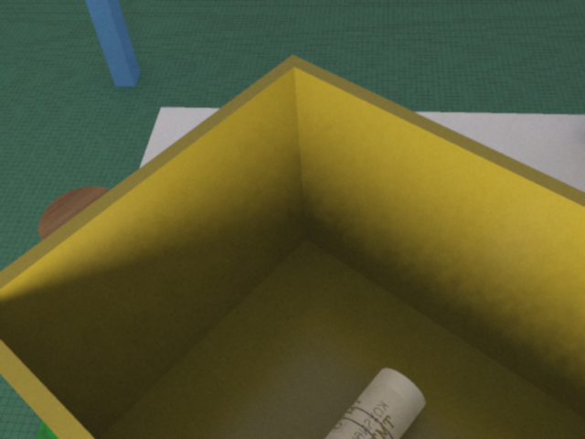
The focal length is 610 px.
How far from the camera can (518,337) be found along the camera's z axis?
494 mm

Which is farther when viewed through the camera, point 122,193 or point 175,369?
point 175,369

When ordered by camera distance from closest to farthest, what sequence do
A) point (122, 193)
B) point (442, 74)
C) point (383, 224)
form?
1. point (122, 193)
2. point (383, 224)
3. point (442, 74)

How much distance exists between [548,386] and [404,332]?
0.418 ft

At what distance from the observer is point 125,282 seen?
44.0 cm

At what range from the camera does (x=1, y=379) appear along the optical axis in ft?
4.667

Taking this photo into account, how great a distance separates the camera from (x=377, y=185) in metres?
0.493

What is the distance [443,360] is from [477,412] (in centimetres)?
5.1

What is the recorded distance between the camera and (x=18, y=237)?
5.558 ft

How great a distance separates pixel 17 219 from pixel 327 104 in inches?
59.11

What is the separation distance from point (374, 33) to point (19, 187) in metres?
1.306

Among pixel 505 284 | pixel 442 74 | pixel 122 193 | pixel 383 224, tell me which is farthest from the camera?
pixel 442 74

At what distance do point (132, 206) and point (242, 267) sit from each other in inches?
6.93

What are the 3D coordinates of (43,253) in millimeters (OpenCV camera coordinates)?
(-150, 21, 369)

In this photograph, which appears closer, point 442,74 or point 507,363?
point 507,363

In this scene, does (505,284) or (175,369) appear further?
(175,369)

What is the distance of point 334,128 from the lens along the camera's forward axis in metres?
0.486

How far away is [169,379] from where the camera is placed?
0.547 metres

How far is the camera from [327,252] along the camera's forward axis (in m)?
0.625

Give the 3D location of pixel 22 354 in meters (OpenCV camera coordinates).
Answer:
(-0.174, 0.087, 0.394)

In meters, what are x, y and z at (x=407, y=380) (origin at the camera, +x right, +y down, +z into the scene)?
(0.091, 0.128, 0.486)

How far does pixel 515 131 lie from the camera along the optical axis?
727mm

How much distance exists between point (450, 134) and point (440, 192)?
5.1 cm
